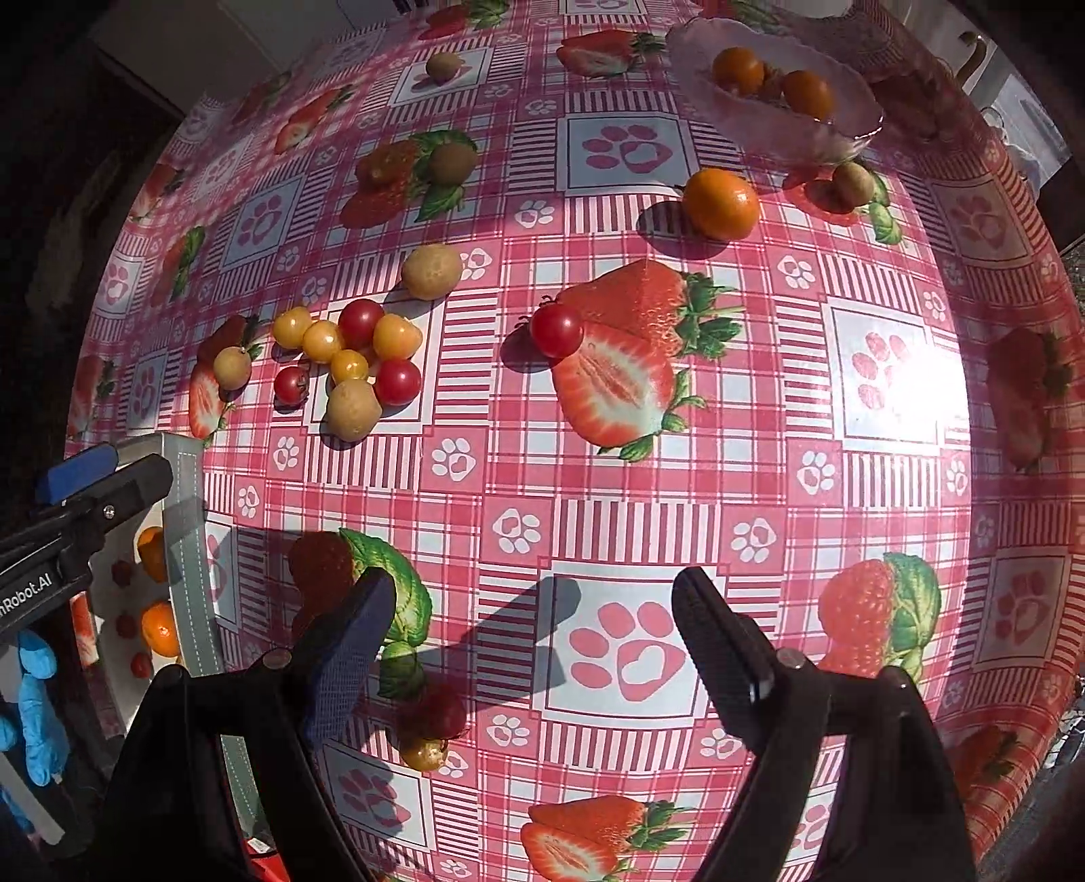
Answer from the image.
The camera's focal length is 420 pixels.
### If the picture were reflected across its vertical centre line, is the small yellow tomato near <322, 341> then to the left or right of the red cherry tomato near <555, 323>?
right

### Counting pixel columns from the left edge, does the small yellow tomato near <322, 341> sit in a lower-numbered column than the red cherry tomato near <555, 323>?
yes

